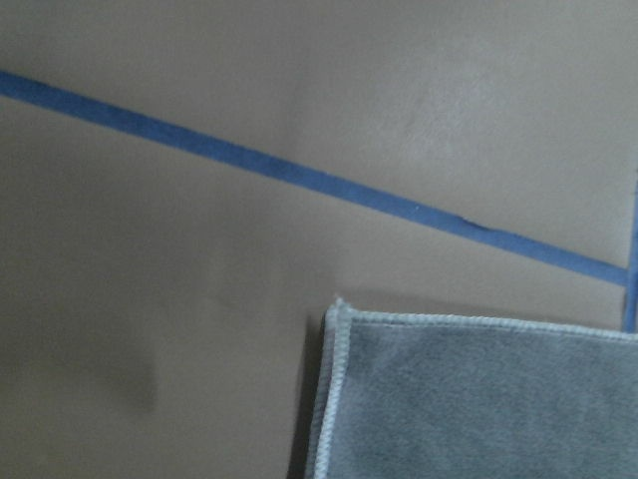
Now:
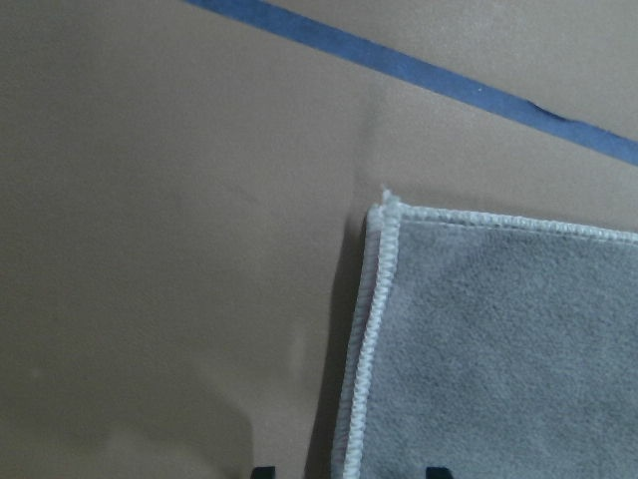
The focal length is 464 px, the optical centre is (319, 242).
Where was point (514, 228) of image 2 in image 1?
[447, 324]
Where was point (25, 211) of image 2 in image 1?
[39, 322]
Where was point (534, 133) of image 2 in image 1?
[463, 241]
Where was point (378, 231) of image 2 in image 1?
[333, 330]
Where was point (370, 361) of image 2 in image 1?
[328, 442]
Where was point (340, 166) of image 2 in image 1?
[302, 275]
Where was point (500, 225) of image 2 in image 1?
[434, 323]
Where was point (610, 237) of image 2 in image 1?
[529, 327]
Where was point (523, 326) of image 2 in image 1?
[460, 406]
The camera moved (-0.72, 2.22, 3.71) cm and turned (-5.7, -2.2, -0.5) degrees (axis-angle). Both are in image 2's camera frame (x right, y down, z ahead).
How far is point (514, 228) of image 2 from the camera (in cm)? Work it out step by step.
Match in image 1: (447, 324)
Lens distortion: small
With the camera's turn undone = (447, 324) rotated by (5.7, 2.2, 0.5) degrees = (464, 279)
Disparity in y = 279 − 228 = 51 px
Pixels from centre = 279 − 242 = 37 px
Depth = (focal length × move down − pixels from centre × move ahead) ÷ disparity = (464 × 2.22 − 37 × 3.71) ÷ 51 = (1030.08 − 137.27) ÷ 51 = 892.81 ÷ 51 = 17.5 cm
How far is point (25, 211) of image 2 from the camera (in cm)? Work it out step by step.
Match in image 1: (39, 322)
Lens distortion: small
With the camera's turn undone = (39, 322) rotated by (5.7, 2.2, 0.5) degrees = (65, 272)
Disparity in y = 272 − 211 = 61 px
Pixels from centre = 272 − 242 = 30 px
Depth = (focal length × move down − pixels from centre × move ahead) ÷ disparity = (464 × 2.22 − 30 × 3.71) ÷ 61 = (1030.08 − 111.3) ÷ 61 = 918.78 ÷ 61 = 15.1 cm
